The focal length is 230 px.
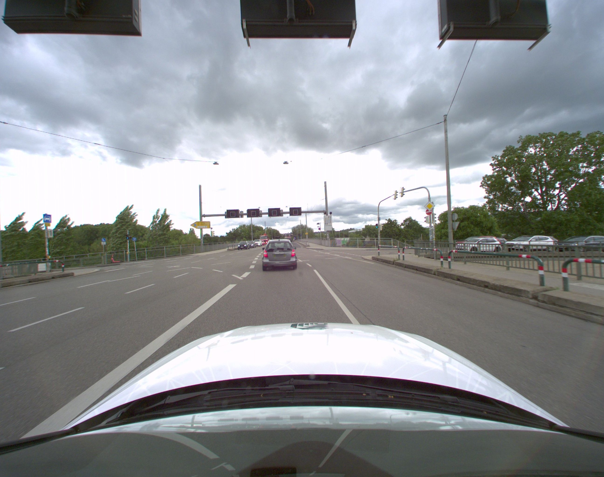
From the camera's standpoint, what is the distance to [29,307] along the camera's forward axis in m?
6.17

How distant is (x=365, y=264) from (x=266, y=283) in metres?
6.85

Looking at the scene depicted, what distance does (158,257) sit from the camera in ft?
92.7

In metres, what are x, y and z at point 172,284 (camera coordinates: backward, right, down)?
(-8.59, -5.07, 1.77)

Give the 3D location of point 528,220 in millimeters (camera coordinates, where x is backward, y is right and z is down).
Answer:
(-40067, 39423, -2834)

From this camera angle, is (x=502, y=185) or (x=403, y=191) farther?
(x=502, y=185)

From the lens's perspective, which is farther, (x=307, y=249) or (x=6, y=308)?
(x=307, y=249)

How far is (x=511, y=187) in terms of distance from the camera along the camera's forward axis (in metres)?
45.2

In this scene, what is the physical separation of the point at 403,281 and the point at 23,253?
42679mm

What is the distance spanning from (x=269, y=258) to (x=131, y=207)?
35.3 m

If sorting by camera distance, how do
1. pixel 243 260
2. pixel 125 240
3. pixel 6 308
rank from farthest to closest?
1. pixel 125 240
2. pixel 243 260
3. pixel 6 308

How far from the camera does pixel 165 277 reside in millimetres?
10402

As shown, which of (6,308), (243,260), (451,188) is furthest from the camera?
(451,188)

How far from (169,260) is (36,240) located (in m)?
27.4

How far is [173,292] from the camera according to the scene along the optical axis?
7118 mm

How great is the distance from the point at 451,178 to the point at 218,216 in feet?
98.9

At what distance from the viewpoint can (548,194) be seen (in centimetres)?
3729

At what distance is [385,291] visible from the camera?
6.39 meters

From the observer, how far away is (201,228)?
34239 mm

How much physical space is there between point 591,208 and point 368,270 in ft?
147

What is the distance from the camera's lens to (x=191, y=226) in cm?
3395

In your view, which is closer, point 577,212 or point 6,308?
point 6,308

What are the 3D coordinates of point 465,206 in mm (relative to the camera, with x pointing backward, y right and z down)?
(-36469, 25705, -4949)
